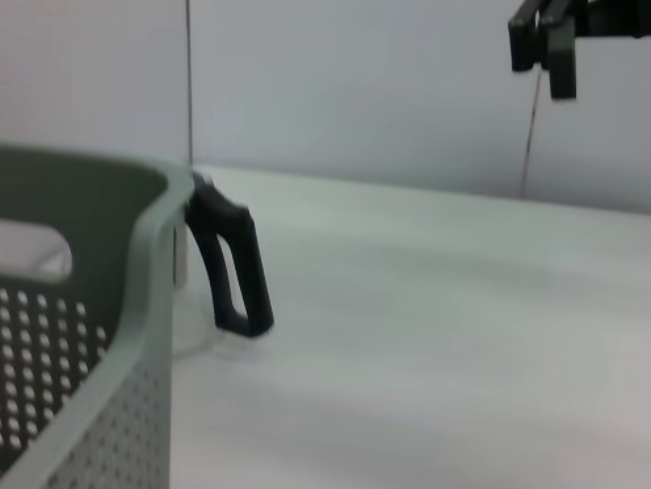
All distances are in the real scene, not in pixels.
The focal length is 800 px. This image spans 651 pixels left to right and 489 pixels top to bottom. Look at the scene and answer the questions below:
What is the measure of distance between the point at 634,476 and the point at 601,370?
0.378 feet

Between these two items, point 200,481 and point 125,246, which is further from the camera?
point 200,481

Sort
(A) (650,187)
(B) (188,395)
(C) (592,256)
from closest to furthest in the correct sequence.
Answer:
(B) (188,395)
(C) (592,256)
(A) (650,187)

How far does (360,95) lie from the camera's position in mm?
887

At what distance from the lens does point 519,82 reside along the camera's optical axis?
0.854 m

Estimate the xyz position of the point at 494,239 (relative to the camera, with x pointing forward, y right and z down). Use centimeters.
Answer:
(77.1, 16.0, -0.5)

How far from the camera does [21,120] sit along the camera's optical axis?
1.996ft

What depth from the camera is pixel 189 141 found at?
0.939 meters

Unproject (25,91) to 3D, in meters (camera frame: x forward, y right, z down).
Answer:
(0.612, -0.233, -0.119)

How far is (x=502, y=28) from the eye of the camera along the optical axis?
83.5 cm

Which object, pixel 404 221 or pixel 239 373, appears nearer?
pixel 239 373

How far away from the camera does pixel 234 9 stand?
87.1cm

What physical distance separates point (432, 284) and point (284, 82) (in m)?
0.338

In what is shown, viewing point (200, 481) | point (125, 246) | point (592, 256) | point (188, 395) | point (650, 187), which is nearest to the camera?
point (125, 246)

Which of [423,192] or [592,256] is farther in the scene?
[423,192]

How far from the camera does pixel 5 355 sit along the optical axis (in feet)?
1.242

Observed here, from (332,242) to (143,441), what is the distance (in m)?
0.461

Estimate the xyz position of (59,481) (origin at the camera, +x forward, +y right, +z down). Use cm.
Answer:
(22.4, -7.4, 6.6)

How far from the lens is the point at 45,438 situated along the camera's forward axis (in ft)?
0.697

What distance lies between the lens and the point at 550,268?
71.7 centimetres

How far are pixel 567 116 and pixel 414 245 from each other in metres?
0.248

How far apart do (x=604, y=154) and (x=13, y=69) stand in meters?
0.599

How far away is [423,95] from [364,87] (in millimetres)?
65
